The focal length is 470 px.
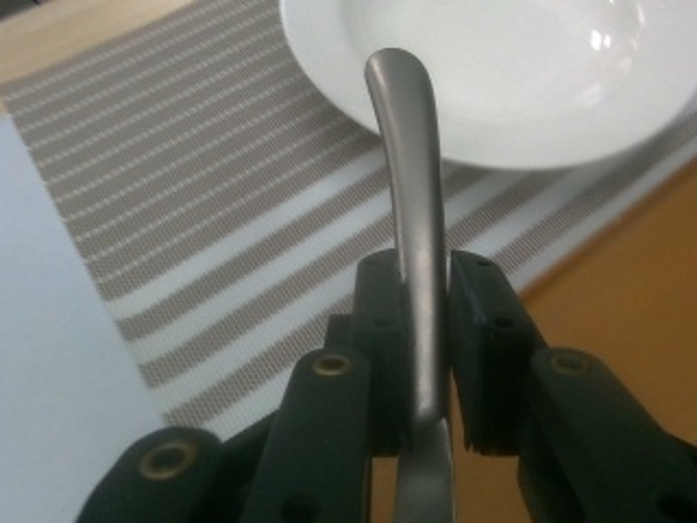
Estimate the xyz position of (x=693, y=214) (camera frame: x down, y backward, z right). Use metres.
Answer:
(-0.022, -0.210, 0.162)

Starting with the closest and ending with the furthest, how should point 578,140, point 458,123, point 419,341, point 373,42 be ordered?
point 419,341
point 578,140
point 458,123
point 373,42

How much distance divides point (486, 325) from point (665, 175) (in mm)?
208

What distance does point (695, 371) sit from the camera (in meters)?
0.182

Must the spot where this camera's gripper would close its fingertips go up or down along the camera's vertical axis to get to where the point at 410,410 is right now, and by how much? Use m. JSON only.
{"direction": "down", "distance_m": 0.020}

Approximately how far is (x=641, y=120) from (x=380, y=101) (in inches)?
6.10

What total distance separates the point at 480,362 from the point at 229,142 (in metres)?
0.201

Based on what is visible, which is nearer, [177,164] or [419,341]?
[419,341]

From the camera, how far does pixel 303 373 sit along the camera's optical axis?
69 millimetres

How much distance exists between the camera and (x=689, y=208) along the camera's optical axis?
21.1 centimetres

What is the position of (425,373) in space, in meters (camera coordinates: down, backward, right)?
(0.021, -0.089, 0.015)

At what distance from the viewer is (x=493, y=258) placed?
210 millimetres

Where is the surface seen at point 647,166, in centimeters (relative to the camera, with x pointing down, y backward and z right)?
(-4.7, -22.5, 15.0)

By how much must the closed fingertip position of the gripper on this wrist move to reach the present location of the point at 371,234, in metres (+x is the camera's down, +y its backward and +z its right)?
(-0.020, -0.105, -0.006)

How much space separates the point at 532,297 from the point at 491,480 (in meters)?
0.074

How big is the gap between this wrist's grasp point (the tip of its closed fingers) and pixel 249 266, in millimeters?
118

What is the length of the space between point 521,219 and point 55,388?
0.212 m

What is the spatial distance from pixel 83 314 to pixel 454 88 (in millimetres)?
203

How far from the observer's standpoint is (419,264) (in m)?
0.093

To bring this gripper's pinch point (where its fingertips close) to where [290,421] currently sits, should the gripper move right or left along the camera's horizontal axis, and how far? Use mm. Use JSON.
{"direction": "left", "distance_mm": 24}

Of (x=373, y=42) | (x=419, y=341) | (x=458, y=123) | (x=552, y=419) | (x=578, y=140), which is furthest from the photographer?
(x=373, y=42)

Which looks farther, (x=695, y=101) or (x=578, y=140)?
(x=695, y=101)

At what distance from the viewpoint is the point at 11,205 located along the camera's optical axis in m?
0.232

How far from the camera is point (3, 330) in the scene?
0.679 ft

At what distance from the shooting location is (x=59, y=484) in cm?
18.2

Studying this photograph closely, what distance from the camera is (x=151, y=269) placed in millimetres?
215
